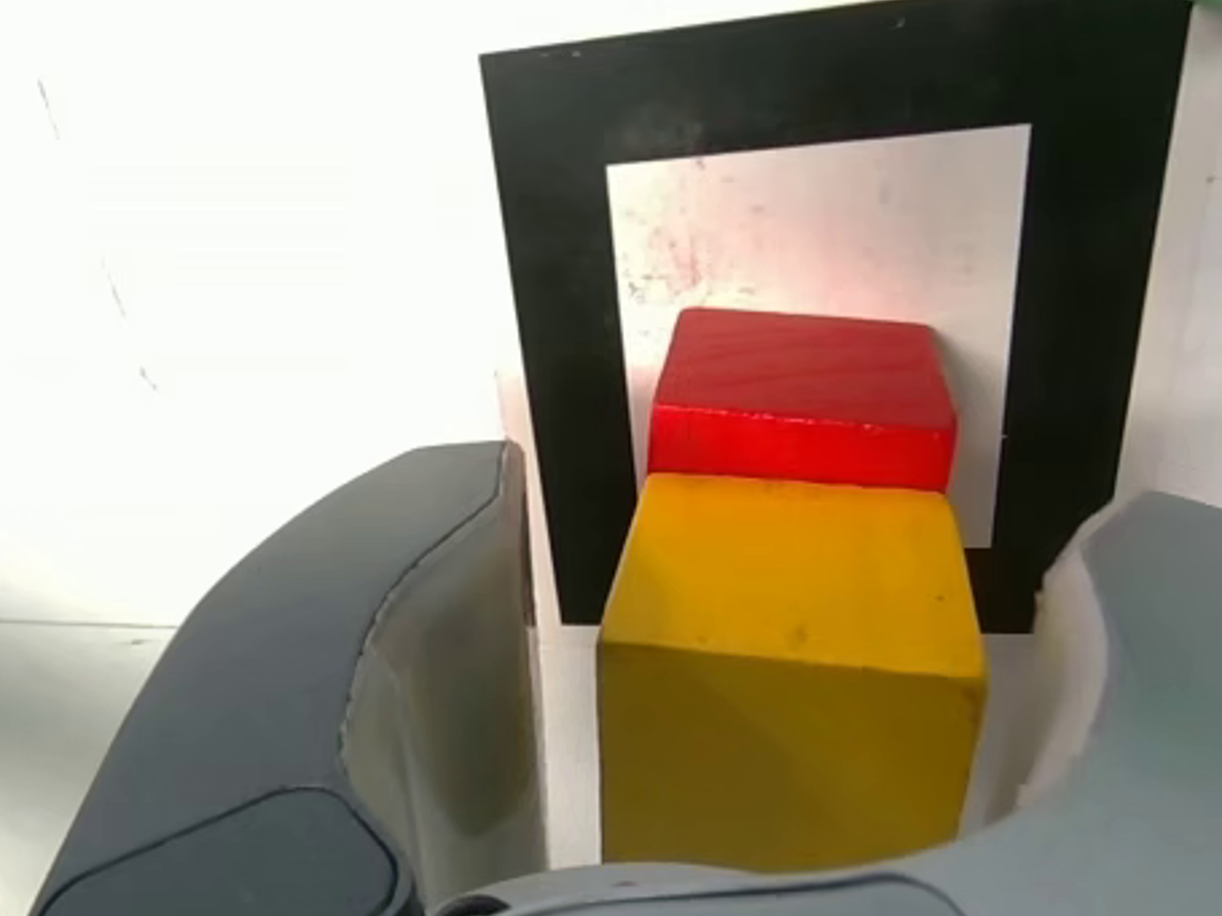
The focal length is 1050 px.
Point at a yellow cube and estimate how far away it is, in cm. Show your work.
Pixel: (790, 656)
Edges: (598, 666), (985, 686)
Span in the image = √((985 - 598)² + (686 - 666)²) = 388 px
Actual span ≈ 4.0 cm
Depth = focal length × actual span / span in the image = 1050 × 4.0 / 388 = 10.8 cm
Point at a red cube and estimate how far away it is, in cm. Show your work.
Pixel: (777, 398)
Edges: (658, 389), (952, 408)
Span in the image = √((952 - 658)² + (408 - 389)²) = 295 px
Actual span ≈ 3.9 cm
Depth = focal length × actual span / span in the image = 1050 × 3.9 / 295 = 13.9 cm
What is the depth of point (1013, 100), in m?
0.147
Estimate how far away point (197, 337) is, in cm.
20.0
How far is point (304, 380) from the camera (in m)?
0.199
